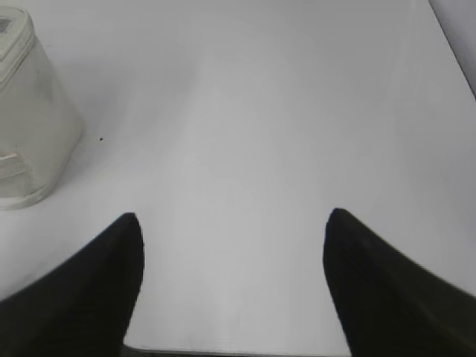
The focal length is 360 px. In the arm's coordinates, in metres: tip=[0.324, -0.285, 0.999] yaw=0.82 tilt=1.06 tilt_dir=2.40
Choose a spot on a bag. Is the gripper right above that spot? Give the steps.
Bag: pixel (30, 134)
Where the gripper would land: (237, 353)
Error right in the picture ≈ -0.183 m
Error up in the picture ≈ 0.171 m
Picture right, in the arm's axes = (cos(yaw), sin(yaw)) = (cos(0.82), sin(0.82)) = (0.682, 0.731)
Picture up, in the arm's axes = (-sin(yaw), cos(yaw)) = (-0.731, 0.682)
Move = error right · picture right + error up · picture up = -0.183 · (0.682, 0.731) + 0.171 · (-0.731, 0.682) = (-0.250, -0.017) m
New position = tip + move = (0.324, -0.285) + (-0.250, -0.017) = (0.074, -0.302) m
Distance to move = √((-0.250)² + (-0.017)²) = 0.251 m
Lined up (within 0.02 m)? 0.251 ≥ 0.02, so no
